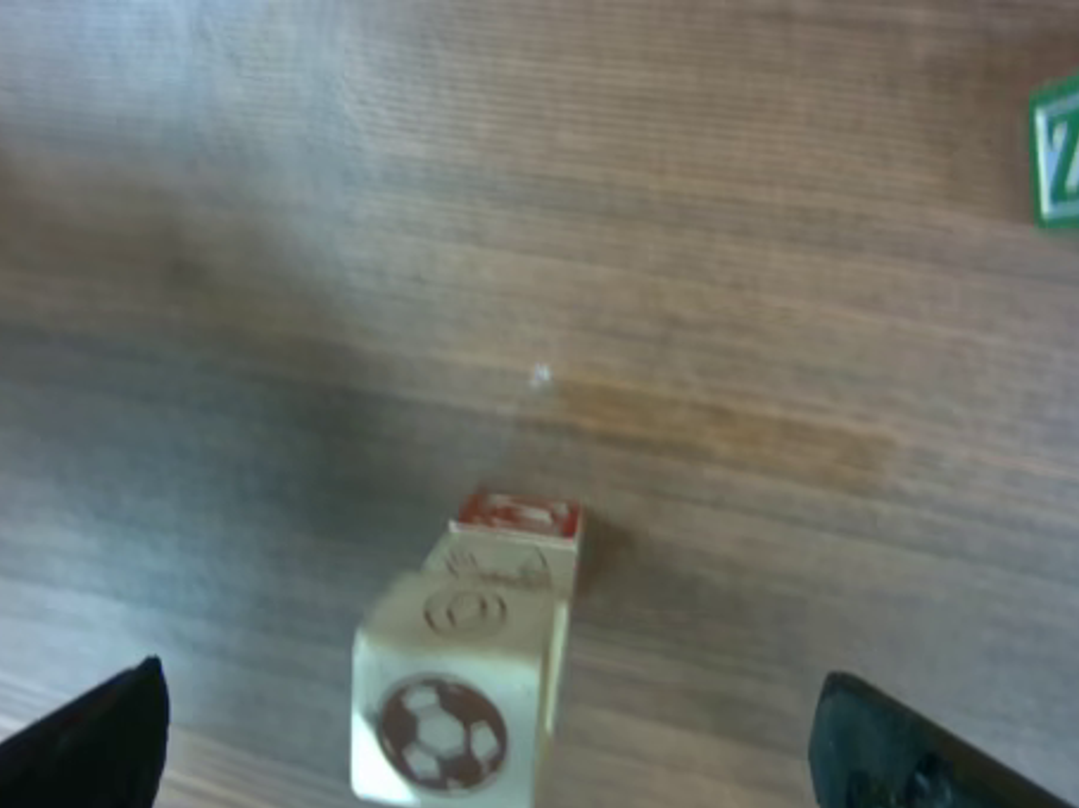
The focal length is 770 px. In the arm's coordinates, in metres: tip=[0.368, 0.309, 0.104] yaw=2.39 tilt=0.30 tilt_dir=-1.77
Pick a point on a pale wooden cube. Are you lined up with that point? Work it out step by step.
Pale wooden cube: at (457, 642)
Where the gripper would land: (559, 485)
Gap right in the image ≈ -0.009 m
Gap up in the image ≈ -0.005 m
Image right, in the arm's axes = (cos(yaw), sin(yaw)) = (cos(2.39), sin(2.39)) = (-0.731, 0.683)
Image up, in the arm's axes = (-sin(yaw), cos(yaw)) = (-0.683, -0.731)
Move = gap right × image right + gap up × image up = -0.009 × (-0.731, 0.683) + (-0.005) × (-0.683, -0.731) = (0.010, -0.002) m
Goal = tip + move = (0.368, 0.309) + (0.010, -0.002) = (0.378, 0.307) m
Length of the move = √(0.010² + (-0.002)²) = 0.010 m
Lined up (within 0.02 m)? 0.010 < 0.02, so yes
